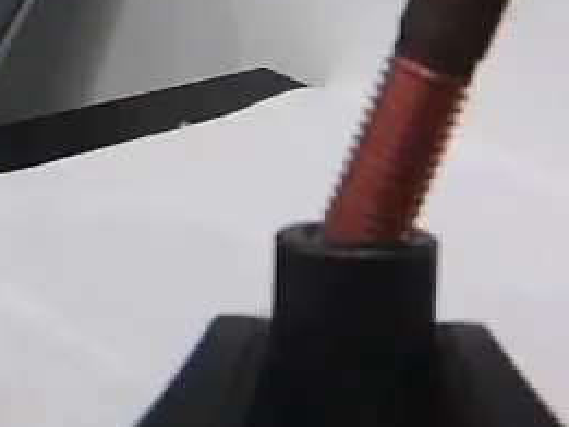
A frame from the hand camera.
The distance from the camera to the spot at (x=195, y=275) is 0.53 m.
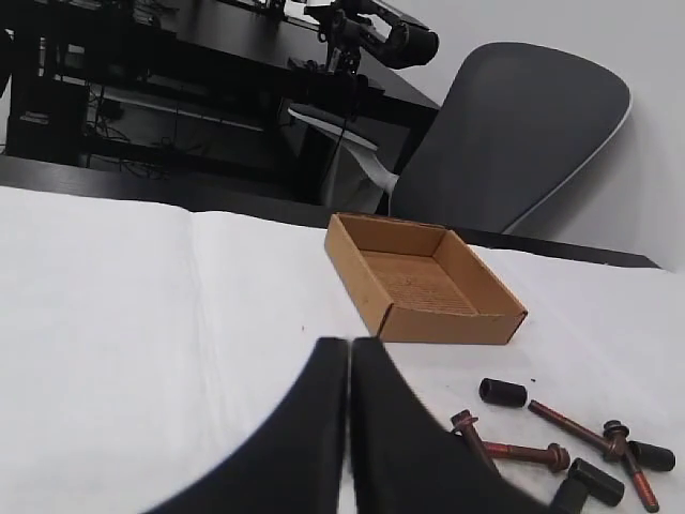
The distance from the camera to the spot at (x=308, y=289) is 0.48 m.
